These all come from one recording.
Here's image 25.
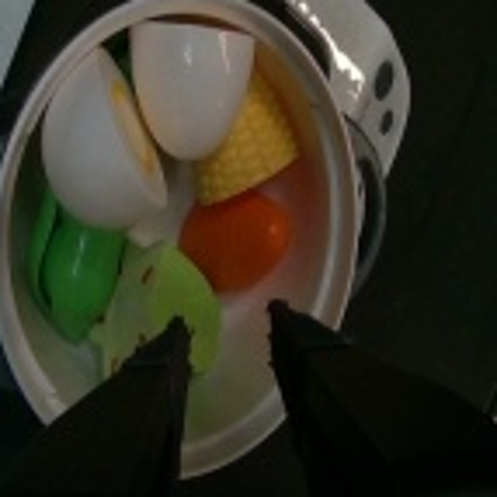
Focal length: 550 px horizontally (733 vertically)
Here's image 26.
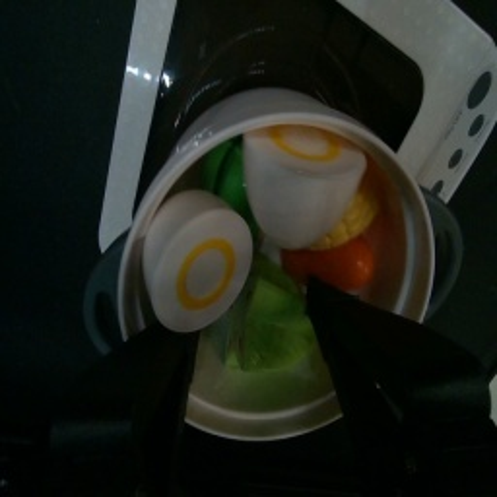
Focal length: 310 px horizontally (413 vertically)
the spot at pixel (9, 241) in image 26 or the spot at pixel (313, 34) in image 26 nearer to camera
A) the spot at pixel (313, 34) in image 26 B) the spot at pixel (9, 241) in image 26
A
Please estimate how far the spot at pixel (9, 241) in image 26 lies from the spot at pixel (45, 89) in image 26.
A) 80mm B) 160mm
A
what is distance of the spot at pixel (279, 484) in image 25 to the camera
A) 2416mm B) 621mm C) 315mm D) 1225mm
C
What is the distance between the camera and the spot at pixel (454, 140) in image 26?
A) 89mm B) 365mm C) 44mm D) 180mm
D
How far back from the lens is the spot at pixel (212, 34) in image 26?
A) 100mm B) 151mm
B
